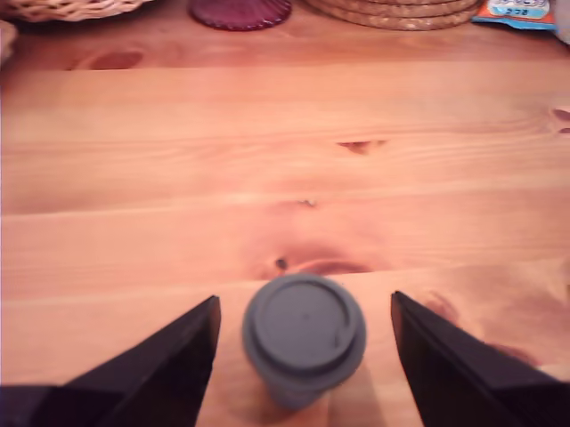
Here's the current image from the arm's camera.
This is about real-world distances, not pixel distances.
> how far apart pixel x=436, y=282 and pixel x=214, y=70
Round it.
22 centimeters.
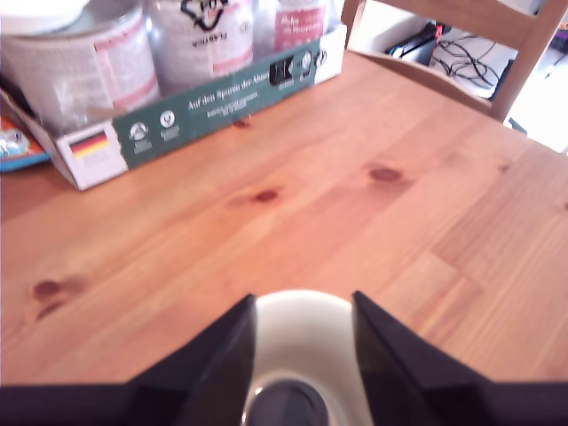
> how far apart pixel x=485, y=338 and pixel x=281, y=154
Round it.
22 centimeters.
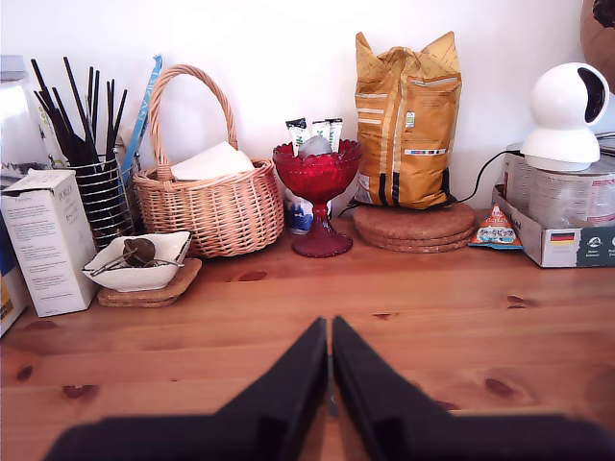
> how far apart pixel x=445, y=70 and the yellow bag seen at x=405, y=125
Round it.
9 centimeters.
